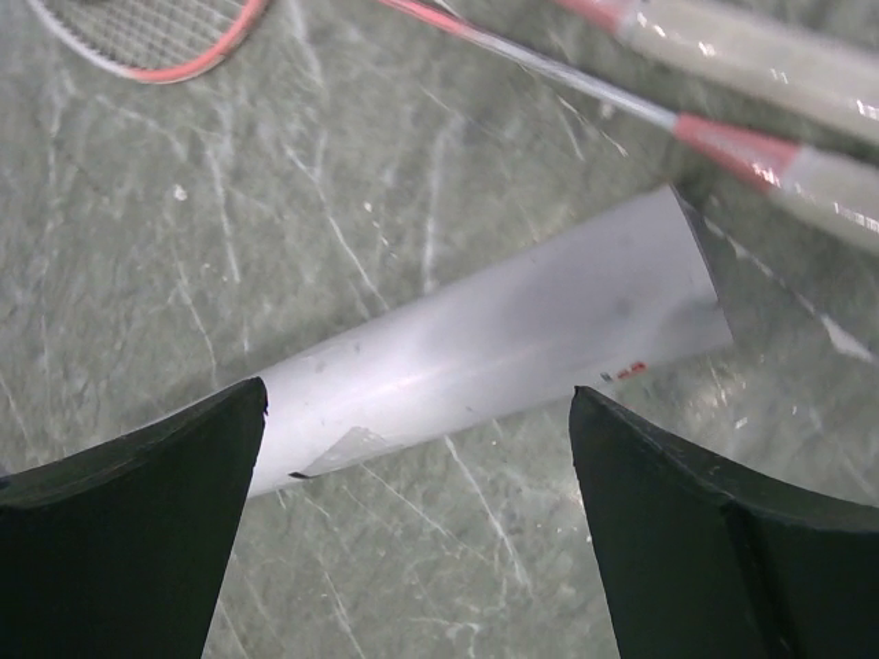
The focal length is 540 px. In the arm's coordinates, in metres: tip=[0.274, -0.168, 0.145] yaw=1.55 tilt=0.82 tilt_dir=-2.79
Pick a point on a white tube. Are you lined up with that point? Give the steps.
White tube: pixel (495, 345)
Where the gripper would land if lowered straight down: (487, 356)
Offset right in the picture ≈ 0.003 m
Offset up in the picture ≈ 0.004 m
Picture right, in the arm's axes = (cos(yaw), sin(yaw)) = (cos(1.55), sin(1.55)) = (0.021, 1.000)
Picture up, in the arm's axes = (-sin(yaw), cos(yaw)) = (-1.000, 0.021)
Move = offset right * picture right + offset up * picture up = 0.003 * (0.021, 1.000) + 0.004 * (-1.000, 0.021) = (-0.004, 0.003) m
Goal = tip + move = (0.274, -0.168) + (-0.004, 0.003) = (0.270, -0.165) m
Length of the move = sqrt((-0.004)^2 + 0.003^2) = 0.005 m
Lined up (within 0.02 m)? 0.005 < 0.02, so yes
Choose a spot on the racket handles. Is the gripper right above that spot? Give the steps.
Racket handles: pixel (769, 56)
Where the gripper would land if lowered straight down: (487, 356)
Offset right in the picture ≈ 0.094 m
Offset up in the picture ≈ 0.112 m
Picture right, in the arm's axes = (cos(yaw), sin(yaw)) = (cos(1.55), sin(1.55)) = (0.021, 1.000)
Picture up, in the arm's axes = (-sin(yaw), cos(yaw)) = (-1.000, 0.021)
Move = offset right * picture right + offset up * picture up = 0.094 * (0.021, 1.000) + 0.112 * (-1.000, 0.021) = (-0.110, 0.096) m
Goal = tip + move = (0.274, -0.168) + (-0.110, 0.096) = (0.164, -0.072) m
Length of the move = sqrt((-0.110)^2 + 0.096^2) = 0.146 m
Lined up (within 0.02 m)? 0.146 >= 0.02, so no
